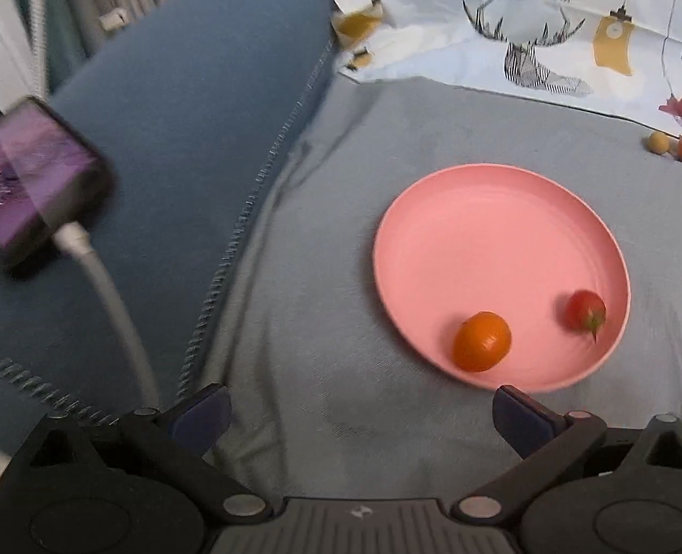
Camera distance of the blue sofa at (169, 114)? In centimetres, please.
about 23.4 cm
how far apart the cherry tomato at (584, 309) and the blue sofa at (169, 114)
In centimetres, please.
about 31.2 cm
Tell me the distance from the viewpoint to point (56, 403). In centimetres, please.
about 14.7 cm
